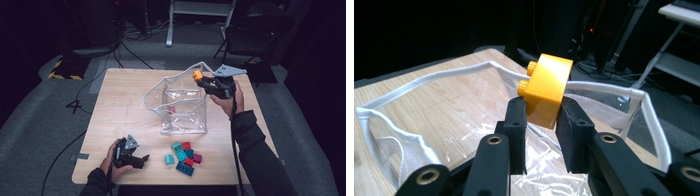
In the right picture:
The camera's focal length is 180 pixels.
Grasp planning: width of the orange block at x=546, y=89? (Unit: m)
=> Looks like 0.028 m.
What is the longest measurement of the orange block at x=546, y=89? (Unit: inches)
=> I'd say 2.0 in.
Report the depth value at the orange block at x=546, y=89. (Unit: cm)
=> It's roughly 10.5 cm from the lens.
